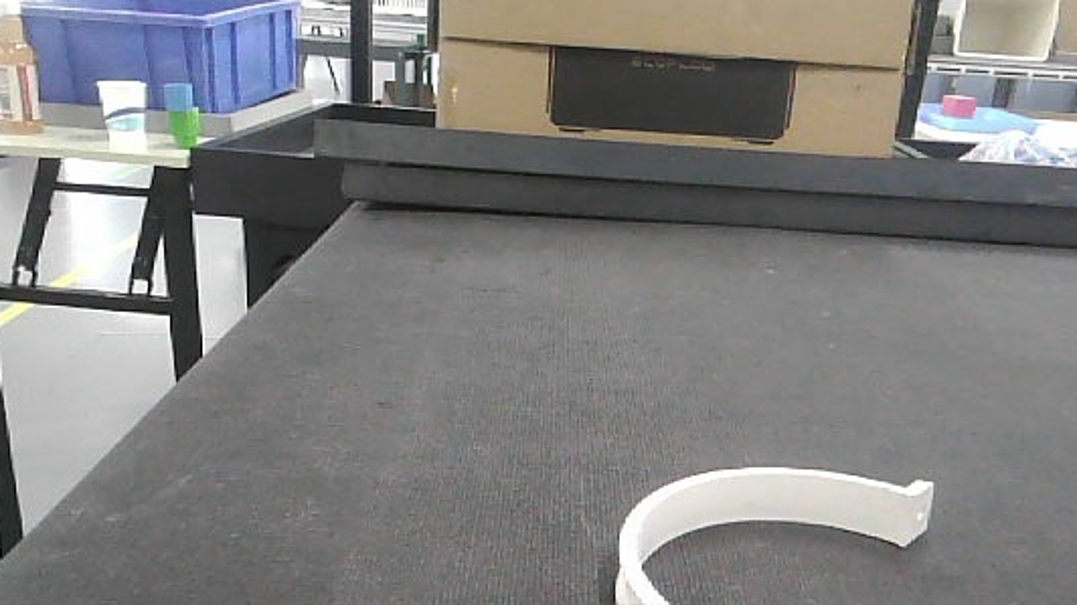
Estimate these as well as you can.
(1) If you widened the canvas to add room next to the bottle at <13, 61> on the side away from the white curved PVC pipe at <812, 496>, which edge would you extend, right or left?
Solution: Left.
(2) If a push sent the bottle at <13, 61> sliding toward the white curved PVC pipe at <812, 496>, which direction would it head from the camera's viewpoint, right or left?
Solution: Right.
